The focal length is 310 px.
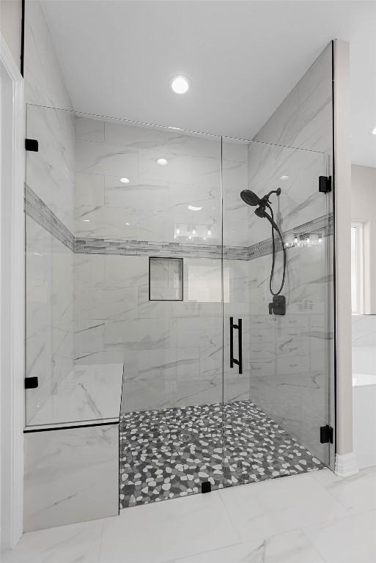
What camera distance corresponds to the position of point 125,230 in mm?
1840

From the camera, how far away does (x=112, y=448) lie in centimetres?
150

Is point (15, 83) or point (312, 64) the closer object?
point (15, 83)

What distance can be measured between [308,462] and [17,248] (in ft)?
6.77

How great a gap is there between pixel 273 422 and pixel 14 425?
1.52m

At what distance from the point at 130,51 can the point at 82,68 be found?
0.40 m

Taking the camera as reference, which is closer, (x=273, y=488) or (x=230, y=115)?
(x=273, y=488)

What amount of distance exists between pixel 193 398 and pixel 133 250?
98 centimetres

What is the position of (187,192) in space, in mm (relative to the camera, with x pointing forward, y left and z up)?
(1853, 4, 538)

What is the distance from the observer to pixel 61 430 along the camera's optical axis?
1.48m

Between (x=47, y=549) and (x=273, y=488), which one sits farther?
(x=273, y=488)

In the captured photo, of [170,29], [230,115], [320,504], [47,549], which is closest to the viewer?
[47,549]

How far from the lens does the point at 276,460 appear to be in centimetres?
191

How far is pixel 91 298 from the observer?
179 cm

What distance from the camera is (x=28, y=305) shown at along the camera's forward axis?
1497mm

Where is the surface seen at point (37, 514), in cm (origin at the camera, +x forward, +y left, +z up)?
(142, 69, -108)

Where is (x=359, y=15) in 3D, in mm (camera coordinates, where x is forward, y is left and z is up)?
(1778, -995, 1542)

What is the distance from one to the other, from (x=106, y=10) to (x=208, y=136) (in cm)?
91

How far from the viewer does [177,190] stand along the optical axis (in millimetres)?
1847

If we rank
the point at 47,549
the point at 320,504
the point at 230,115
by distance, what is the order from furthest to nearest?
the point at 230,115 > the point at 320,504 > the point at 47,549

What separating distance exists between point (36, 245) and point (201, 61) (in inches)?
67.1

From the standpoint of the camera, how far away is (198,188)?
1851 millimetres

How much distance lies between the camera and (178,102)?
2.55m
